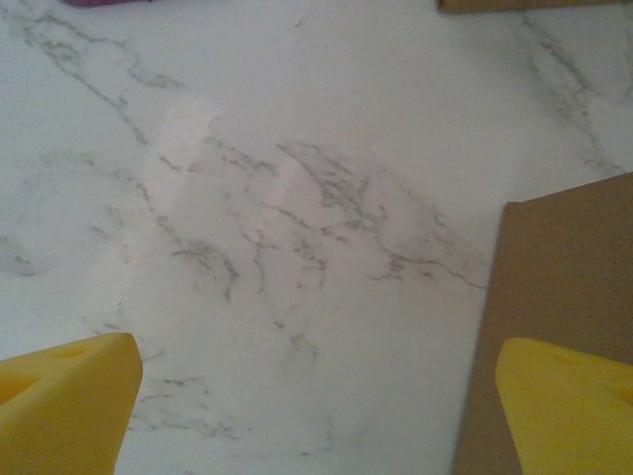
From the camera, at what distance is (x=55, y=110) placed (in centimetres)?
13.3

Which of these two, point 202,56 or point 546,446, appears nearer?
point 546,446

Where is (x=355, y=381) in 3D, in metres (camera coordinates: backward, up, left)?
(-0.145, -0.054, -0.015)

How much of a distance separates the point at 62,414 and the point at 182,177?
88mm

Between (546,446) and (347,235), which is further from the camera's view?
(347,235)

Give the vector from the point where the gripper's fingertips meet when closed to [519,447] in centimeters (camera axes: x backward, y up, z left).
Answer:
(0.9, -1.8, -4.5)

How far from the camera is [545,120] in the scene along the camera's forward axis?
173 mm

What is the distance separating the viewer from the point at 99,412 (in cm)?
7.9

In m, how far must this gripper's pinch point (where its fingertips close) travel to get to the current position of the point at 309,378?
0.05

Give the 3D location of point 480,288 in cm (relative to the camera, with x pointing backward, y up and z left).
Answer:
(-15.8, -2.2, -6.8)

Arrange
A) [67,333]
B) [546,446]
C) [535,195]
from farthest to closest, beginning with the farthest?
[535,195]
[67,333]
[546,446]

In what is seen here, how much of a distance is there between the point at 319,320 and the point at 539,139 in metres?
0.13

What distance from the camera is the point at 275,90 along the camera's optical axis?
149 mm

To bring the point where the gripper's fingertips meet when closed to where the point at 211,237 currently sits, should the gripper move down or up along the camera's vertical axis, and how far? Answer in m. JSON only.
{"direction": "up", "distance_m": 0.029}

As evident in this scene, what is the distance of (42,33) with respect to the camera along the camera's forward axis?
134 millimetres

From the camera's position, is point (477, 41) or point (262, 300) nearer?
point (262, 300)

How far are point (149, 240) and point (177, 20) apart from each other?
0.273 ft

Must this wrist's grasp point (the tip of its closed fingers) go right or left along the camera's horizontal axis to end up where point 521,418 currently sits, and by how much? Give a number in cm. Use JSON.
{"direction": "right", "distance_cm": 4.5}

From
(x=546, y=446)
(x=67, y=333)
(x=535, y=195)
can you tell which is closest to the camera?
(x=546, y=446)

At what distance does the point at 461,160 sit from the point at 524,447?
4.38 inches

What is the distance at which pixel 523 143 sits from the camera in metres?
0.17

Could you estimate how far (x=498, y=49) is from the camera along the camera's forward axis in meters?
0.17

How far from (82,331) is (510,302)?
151mm

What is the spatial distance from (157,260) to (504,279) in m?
0.13

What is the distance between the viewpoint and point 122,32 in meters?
0.14

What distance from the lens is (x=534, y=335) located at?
0.13m

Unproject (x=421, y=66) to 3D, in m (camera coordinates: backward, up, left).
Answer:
(-0.163, 0.071, -0.045)
